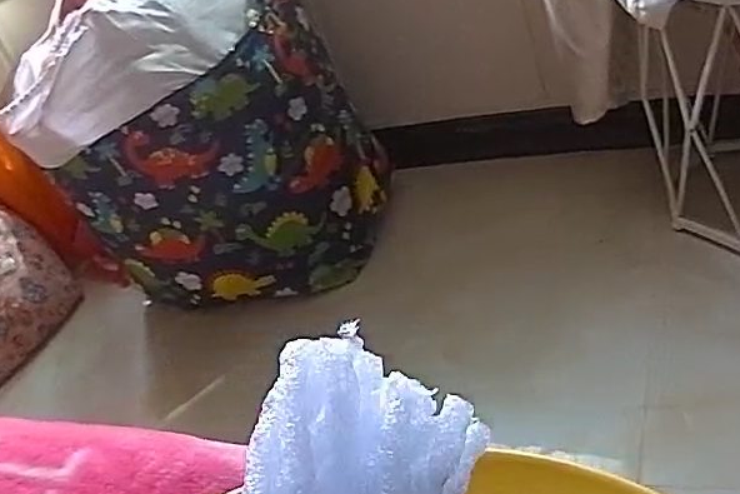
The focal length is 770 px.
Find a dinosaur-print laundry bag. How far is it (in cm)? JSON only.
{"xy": [248, 178], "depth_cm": 115.5}
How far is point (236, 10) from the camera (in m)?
1.065
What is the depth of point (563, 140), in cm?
135.7
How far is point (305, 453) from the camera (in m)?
0.119
